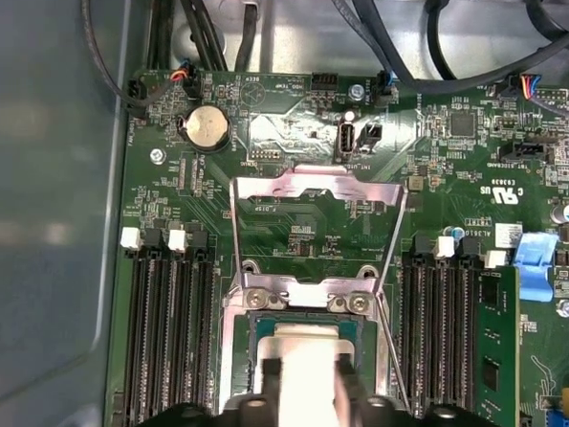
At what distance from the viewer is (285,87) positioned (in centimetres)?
18.6

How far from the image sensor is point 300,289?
17.0 centimetres

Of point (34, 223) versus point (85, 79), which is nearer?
point (34, 223)

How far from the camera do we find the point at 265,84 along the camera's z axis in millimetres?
187

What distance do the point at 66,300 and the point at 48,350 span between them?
0.019 meters

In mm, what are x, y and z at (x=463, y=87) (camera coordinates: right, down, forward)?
(84, -59, 177)

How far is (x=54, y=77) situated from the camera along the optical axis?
0.131 metres

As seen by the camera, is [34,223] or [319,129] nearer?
[34,223]

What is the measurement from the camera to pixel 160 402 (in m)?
0.169

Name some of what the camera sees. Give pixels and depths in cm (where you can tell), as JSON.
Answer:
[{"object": "cpu cover", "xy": [317, 184]}, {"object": "coin battery", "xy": [204, 128], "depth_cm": 17.9}, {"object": "green module", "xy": [489, 341], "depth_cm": 15.7}]

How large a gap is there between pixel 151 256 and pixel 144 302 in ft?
0.078

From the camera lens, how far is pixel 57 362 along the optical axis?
140mm

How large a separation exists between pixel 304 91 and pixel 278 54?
33 millimetres

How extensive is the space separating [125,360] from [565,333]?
203 millimetres

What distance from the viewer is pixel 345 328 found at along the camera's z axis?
0.168 metres

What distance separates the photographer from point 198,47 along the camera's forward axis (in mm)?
200

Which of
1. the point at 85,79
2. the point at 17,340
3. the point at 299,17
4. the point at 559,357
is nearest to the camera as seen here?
the point at 17,340

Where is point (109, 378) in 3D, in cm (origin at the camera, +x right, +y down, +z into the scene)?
(-8.0, 7.5, 17.0)
